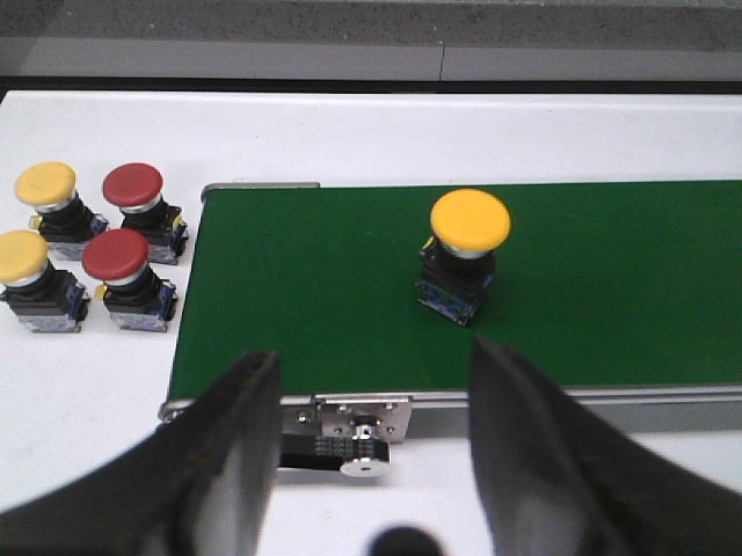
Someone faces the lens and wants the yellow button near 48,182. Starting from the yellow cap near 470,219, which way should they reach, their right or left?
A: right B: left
A

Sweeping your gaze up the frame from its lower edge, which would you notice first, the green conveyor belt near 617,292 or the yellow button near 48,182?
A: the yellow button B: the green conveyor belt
B

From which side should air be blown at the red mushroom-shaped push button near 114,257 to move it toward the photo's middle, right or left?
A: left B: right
A

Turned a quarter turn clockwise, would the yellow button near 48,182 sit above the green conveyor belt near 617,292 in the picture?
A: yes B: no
A

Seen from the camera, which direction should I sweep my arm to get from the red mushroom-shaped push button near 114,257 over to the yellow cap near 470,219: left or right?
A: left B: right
B

